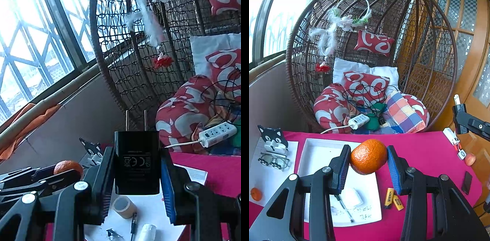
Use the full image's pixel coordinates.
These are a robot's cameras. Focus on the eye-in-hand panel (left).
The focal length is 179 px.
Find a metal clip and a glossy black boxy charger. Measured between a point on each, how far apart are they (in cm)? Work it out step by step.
Metal clip: at (113, 234), depth ≈ 37.4 cm
Glossy black boxy charger: at (137, 162), depth ≈ 11.1 cm
Gap across the image ≈ 30.7 cm
Depth gap = 37.4 − 11.1 = 26.3 cm
Total distance = √(gap across the image² + depth gap²) = √(30.7² + 26.3²) = 40.4 cm
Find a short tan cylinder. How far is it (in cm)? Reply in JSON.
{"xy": [124, 206], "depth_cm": 41.8}
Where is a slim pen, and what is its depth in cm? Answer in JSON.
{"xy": [132, 234], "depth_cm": 37.3}
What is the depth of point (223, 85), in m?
0.756
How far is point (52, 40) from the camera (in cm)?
82.4
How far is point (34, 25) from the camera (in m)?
0.724
